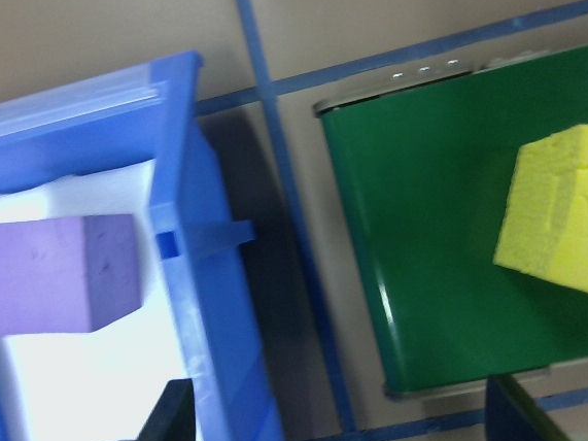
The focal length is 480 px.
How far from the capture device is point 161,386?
294mm

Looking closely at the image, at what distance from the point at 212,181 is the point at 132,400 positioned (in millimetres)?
144

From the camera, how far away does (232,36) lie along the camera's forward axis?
31.5 centimetres

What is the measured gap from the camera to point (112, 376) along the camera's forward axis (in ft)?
0.97

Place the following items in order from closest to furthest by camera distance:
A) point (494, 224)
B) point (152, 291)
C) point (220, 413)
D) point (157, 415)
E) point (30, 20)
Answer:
point (157, 415)
point (220, 413)
point (494, 224)
point (152, 291)
point (30, 20)

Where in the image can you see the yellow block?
[571,210]

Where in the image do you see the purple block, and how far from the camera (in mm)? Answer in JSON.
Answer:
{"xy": [56, 275], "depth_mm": 236}

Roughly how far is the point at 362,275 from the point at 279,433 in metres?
0.12

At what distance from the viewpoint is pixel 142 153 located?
292 mm

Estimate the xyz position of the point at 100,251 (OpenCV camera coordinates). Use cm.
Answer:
(-10.0, 1.6, 24.9)

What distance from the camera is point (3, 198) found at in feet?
0.99

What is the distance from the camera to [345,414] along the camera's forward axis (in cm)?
31.3

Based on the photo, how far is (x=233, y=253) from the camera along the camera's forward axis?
0.28m

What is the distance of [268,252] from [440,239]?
121mm

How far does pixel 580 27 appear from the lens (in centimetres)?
28.7

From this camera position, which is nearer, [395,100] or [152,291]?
[395,100]

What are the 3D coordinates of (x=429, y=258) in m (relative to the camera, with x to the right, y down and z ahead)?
(0.068, 0.019, 0.237)

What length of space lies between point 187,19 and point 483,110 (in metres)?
0.20

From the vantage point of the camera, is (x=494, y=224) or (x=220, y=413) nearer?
(x=220, y=413)
